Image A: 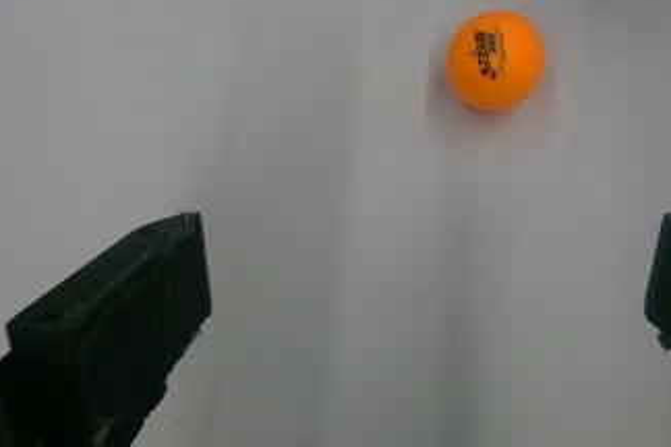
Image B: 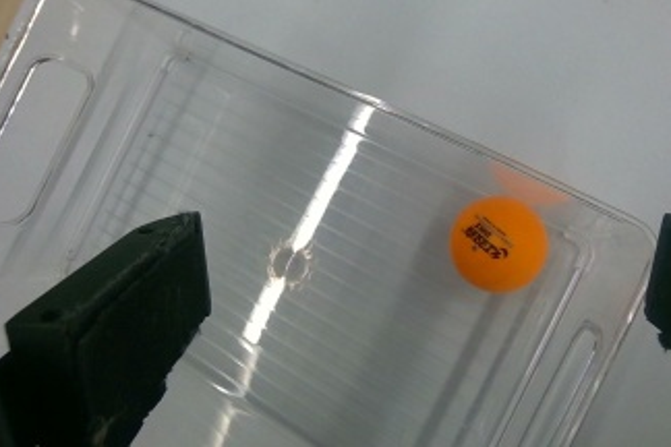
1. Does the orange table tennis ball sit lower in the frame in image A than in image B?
no
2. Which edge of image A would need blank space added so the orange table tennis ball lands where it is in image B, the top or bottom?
top
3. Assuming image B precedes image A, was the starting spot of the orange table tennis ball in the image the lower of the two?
yes
